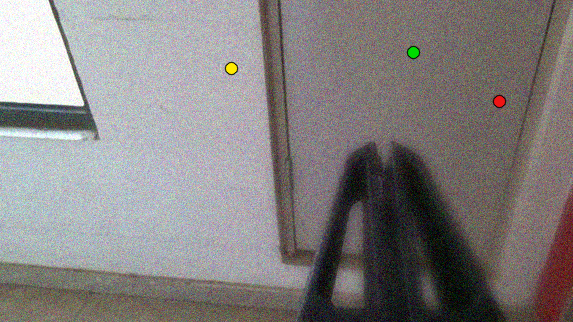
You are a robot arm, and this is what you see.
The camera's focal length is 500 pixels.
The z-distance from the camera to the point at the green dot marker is 987 mm.
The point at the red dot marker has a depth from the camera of 1005 mm.
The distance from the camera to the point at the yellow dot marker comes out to 1064 mm.
